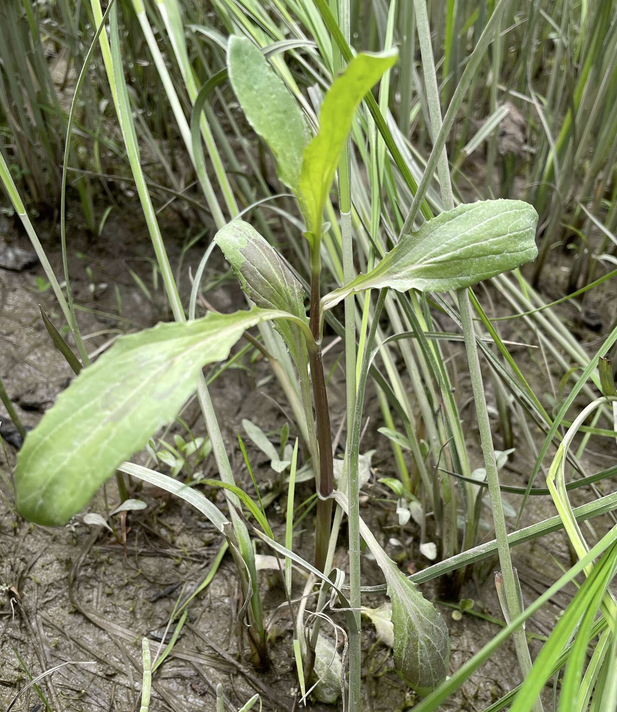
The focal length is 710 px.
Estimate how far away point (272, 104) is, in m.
0.20
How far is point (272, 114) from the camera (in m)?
0.20
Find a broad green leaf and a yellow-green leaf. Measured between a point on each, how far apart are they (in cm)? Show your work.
Broad green leaf: pixel (117, 410), depth ≈ 16.3 cm
Yellow-green leaf: pixel (335, 131), depth ≈ 17.5 cm
Offset across the image ≈ 8.4 cm
Depth offset = 17.5 − 16.3 = 1.2 cm
Straight-line distance = √(offset across the image² + depth offset²) = √(8.4² + 1.2²) = 8.5 cm
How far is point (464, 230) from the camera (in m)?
0.20
